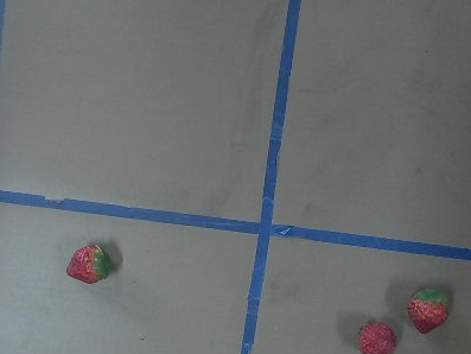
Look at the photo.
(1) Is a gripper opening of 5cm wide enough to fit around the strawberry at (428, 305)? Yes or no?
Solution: yes
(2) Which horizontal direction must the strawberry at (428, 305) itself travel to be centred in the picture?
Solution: left
